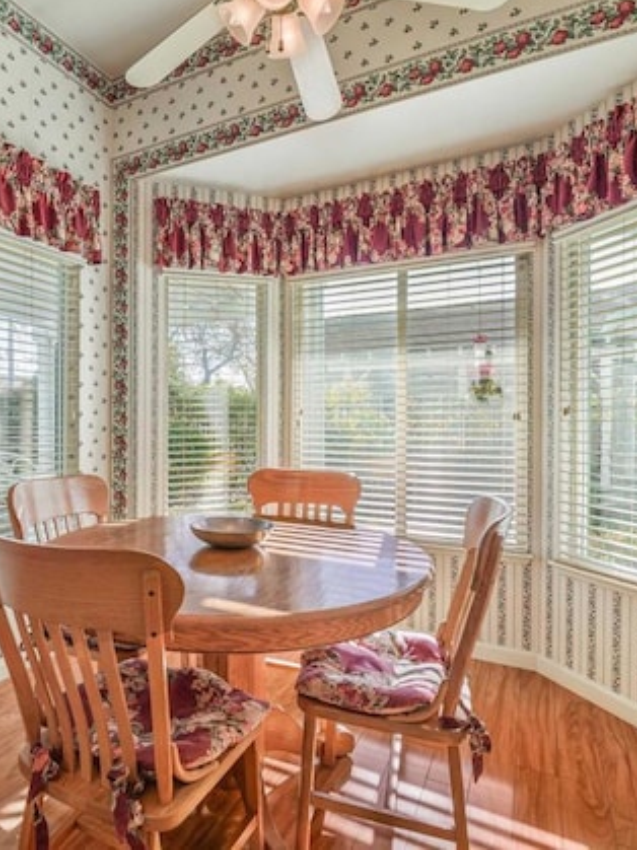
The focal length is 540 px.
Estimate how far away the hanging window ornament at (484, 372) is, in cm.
279.5
